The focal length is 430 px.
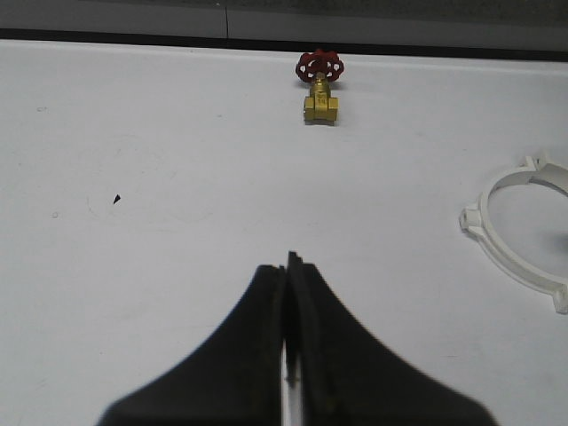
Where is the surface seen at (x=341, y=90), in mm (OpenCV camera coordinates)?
(64, -116, 494)

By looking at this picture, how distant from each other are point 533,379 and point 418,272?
0.11m

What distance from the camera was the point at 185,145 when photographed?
43.3 centimetres

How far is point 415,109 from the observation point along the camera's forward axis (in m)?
0.48

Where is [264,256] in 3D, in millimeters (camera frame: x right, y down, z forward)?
(-17, 52, 364)

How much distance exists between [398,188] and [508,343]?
15.6 centimetres

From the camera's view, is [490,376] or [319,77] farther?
[319,77]

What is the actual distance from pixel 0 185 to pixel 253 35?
1.031 feet

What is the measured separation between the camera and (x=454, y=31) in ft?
1.70

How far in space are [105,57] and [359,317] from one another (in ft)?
1.33

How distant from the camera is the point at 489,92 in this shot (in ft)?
1.65

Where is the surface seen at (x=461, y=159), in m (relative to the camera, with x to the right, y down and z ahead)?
(0.177, -0.034, 0.439)

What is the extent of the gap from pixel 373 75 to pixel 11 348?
436 mm

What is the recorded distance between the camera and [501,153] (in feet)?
1.46

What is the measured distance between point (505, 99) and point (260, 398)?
52.1 centimetres

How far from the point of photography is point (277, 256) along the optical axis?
0.36 m

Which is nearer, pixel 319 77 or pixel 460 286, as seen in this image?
pixel 460 286

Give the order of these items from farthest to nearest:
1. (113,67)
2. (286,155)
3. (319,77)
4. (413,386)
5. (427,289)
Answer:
(113,67), (319,77), (286,155), (427,289), (413,386)

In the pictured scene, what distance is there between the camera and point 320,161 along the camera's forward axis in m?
0.43

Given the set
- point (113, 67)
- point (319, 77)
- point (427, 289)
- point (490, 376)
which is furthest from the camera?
point (113, 67)

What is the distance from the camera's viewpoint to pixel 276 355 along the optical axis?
76 millimetres

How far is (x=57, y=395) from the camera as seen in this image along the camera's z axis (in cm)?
29.4

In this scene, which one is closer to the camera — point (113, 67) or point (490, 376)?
point (490, 376)
